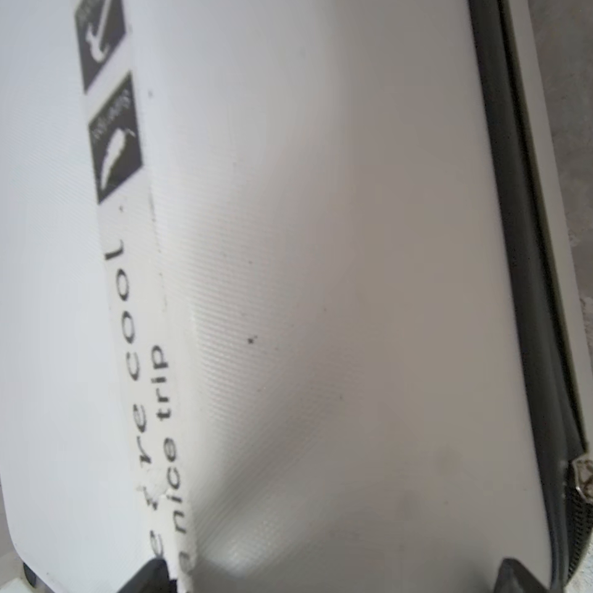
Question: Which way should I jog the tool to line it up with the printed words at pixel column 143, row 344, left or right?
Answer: left

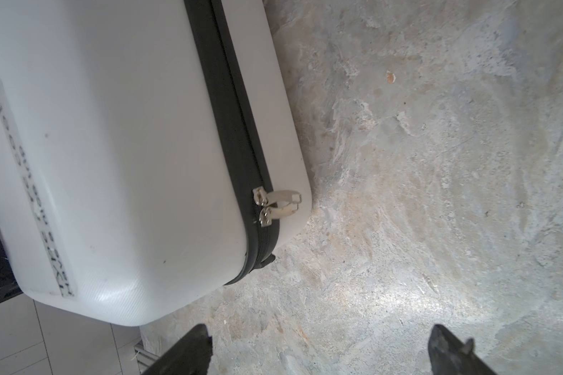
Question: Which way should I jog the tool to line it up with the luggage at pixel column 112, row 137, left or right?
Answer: left

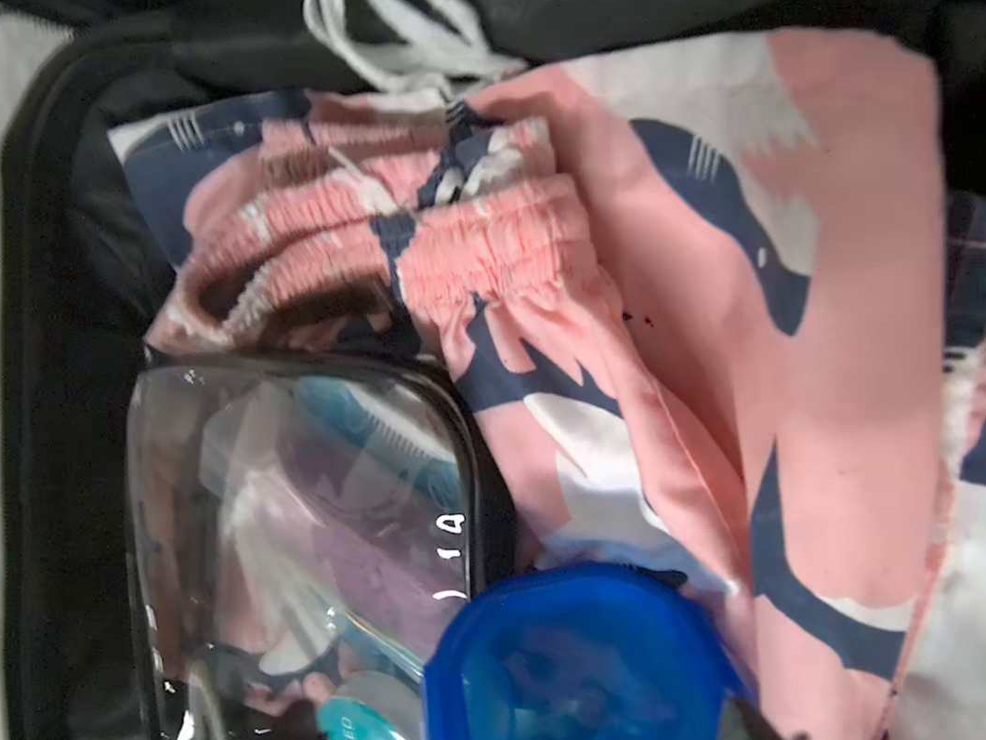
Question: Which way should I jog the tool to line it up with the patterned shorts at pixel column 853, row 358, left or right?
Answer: right

